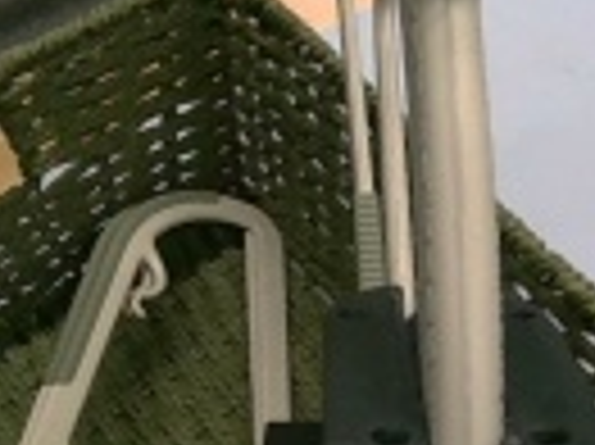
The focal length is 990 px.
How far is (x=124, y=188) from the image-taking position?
379mm

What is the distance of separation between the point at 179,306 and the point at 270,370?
53 mm

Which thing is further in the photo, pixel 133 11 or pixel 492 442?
pixel 133 11

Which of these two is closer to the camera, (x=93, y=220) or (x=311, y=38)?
(x=311, y=38)

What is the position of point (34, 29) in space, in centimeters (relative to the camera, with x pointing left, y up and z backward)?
(38.3, 27.8, -148.0)

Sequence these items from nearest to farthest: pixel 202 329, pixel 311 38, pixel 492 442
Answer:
pixel 492 442 < pixel 311 38 < pixel 202 329

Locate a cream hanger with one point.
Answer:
[456,224]

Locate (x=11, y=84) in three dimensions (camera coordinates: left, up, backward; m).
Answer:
(0.089, 0.043, -0.316)

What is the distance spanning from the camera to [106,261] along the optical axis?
34.2 centimetres

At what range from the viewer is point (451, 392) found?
0.261 feet

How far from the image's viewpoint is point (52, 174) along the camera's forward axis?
34.9 centimetres

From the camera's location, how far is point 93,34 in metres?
0.324

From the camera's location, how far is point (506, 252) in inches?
10.54

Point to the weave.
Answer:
[97, 406]

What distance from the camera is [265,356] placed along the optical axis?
358mm

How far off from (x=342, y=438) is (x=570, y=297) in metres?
0.182

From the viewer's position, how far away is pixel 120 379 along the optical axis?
36.6 centimetres

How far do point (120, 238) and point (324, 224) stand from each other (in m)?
0.074

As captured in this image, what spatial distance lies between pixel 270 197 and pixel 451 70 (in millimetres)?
314
